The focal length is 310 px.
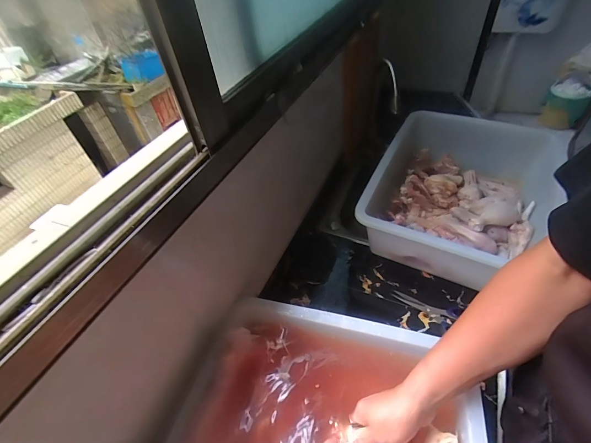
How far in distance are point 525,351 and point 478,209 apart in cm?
42.2

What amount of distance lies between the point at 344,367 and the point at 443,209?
466 millimetres

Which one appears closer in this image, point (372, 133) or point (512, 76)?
point (372, 133)

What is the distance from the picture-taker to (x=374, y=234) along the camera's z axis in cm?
67.7

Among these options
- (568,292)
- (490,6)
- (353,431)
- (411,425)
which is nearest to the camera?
(568,292)

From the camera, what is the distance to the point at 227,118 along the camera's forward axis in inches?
16.61

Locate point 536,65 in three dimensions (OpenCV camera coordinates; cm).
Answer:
(108.5, -70.0, 140.0)

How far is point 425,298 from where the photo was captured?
25.87 inches

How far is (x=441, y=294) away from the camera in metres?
0.65

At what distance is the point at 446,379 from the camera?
0.37m

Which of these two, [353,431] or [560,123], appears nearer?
[353,431]

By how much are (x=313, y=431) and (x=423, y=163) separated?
0.66m

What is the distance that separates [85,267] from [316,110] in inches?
19.70

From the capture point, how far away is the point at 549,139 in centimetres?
74.5

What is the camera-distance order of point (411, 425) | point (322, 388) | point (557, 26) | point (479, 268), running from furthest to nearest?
point (557, 26)
point (479, 268)
point (322, 388)
point (411, 425)

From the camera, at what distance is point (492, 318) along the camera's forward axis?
352 mm

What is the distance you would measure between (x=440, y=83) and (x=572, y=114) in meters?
0.87

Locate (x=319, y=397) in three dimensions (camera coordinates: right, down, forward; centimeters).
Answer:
(3.5, 25.9, 45.7)

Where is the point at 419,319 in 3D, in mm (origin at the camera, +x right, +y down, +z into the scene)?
(247, 197, 622)

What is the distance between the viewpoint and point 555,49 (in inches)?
53.80

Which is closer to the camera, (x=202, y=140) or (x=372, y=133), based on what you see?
(x=202, y=140)

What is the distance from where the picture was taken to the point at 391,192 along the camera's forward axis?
782mm

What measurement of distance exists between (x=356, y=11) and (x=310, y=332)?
63.6 centimetres
